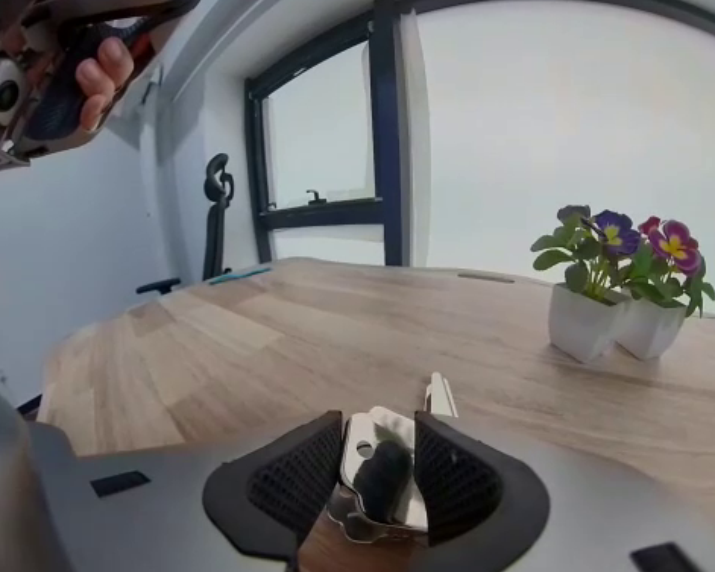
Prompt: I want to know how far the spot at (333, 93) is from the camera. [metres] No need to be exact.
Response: From the lens, the spot at (333, 93) is about 0.89 metres away.

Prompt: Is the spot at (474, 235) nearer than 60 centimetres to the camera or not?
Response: No.

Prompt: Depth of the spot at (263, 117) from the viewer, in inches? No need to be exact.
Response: The spot at (263, 117) appears at a camera distance of 46 inches.

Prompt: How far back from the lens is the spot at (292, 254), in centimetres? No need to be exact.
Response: Looking through the camera, the spot at (292, 254) is about 134 centimetres away.

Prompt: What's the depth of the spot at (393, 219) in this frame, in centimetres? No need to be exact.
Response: The camera sees the spot at (393, 219) at a depth of 83 centimetres.

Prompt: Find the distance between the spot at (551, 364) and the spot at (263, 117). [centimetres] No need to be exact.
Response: The actual distance between the spot at (551, 364) and the spot at (263, 117) is close to 164 centimetres.

